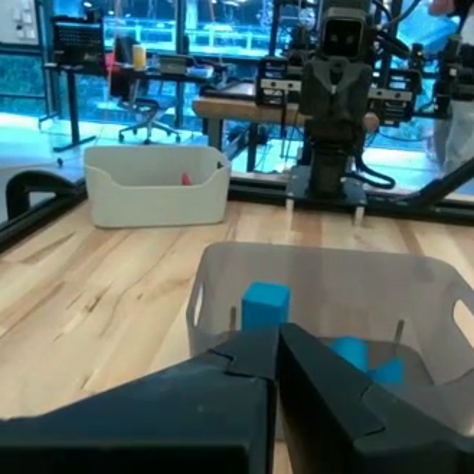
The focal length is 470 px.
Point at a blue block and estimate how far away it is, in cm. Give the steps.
Location: (265, 300)
Edges: (242, 306), (288, 306)
Size in pixels = 288 − 242 = 46 px
Actual size ≈ 3.3 cm
Distance from the camera = focal length × actual size ÷ size in pixels = 470 × 3.3 ÷ 46 = 33.7 cm
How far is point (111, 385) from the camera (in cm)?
34.0
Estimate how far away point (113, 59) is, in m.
3.78
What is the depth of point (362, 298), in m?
0.40
